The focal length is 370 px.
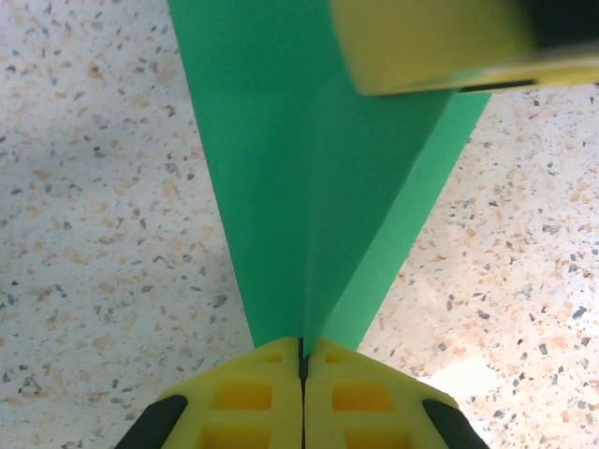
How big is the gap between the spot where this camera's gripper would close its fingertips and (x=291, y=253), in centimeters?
2.8

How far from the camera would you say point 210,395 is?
0.064 m

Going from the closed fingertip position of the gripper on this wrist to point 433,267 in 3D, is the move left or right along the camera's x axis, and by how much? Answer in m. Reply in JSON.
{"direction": "right", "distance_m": 0.041}

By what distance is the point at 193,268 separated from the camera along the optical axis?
0.105 meters

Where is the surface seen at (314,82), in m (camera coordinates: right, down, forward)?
(0.005, -0.041, 0.107)

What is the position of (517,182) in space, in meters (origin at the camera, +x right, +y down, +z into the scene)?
(0.073, -0.014, 0.121)

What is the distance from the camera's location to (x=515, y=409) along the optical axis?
0.367 feet

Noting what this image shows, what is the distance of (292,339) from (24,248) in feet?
0.259

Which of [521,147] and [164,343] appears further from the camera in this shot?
[521,147]

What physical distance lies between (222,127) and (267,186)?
0.023m

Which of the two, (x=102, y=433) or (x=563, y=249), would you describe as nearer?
(x=102, y=433)

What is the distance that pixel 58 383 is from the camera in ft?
0.320

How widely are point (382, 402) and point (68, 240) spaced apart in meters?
0.092

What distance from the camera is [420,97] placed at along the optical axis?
4.19 inches

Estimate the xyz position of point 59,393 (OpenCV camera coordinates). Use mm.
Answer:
(-65, 46, 97)

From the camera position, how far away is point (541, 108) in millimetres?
126

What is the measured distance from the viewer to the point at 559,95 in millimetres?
128

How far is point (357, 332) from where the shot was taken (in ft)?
0.352

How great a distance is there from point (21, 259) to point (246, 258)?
62mm

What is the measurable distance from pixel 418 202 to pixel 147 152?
0.273ft

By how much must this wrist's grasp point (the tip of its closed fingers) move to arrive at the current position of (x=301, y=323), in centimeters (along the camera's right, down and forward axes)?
(-0.1, -0.7, 0.9)

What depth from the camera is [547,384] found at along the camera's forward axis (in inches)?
4.50

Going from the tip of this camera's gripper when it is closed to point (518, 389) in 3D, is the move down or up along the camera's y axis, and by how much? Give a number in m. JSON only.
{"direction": "down", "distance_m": 0.018}

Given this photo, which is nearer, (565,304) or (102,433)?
(102,433)

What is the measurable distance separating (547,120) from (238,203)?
0.110 m
